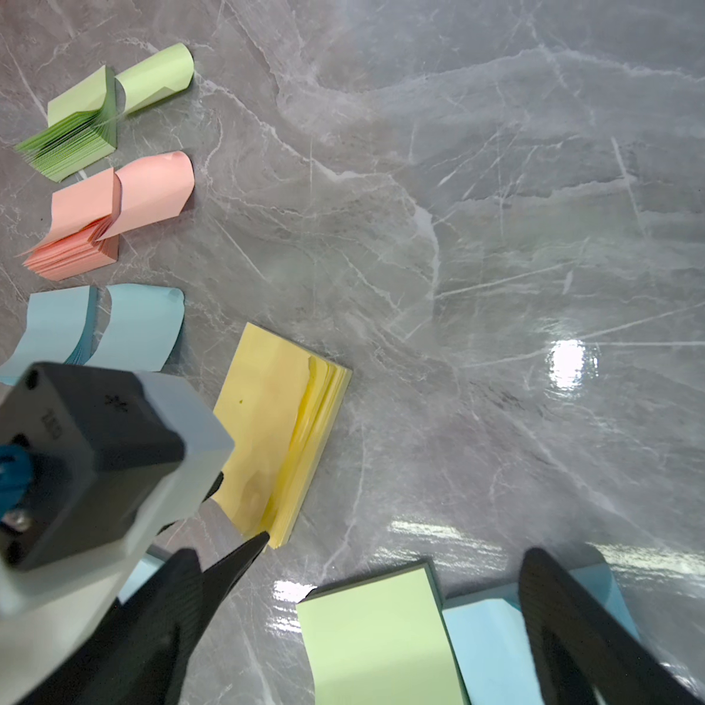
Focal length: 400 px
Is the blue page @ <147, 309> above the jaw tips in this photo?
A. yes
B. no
A
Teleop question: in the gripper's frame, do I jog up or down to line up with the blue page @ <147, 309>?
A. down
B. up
A
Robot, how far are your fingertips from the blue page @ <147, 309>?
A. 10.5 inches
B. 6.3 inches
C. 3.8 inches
A
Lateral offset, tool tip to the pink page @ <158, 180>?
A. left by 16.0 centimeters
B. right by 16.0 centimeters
A
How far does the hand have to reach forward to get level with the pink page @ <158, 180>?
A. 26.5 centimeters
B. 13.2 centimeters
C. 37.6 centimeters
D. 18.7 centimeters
A
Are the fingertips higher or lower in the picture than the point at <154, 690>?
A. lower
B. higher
B
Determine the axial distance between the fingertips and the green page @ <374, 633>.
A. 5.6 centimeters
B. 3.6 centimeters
A
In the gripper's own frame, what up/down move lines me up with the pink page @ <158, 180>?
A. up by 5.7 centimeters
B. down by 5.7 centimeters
A
